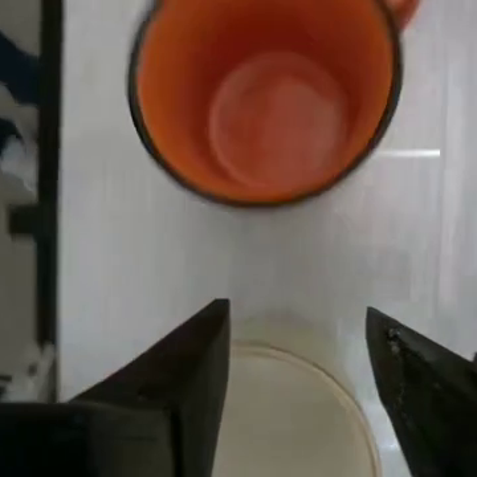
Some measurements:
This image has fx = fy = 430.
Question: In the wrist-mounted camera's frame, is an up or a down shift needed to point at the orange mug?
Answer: up

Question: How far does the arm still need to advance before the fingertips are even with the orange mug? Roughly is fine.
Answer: 18 cm

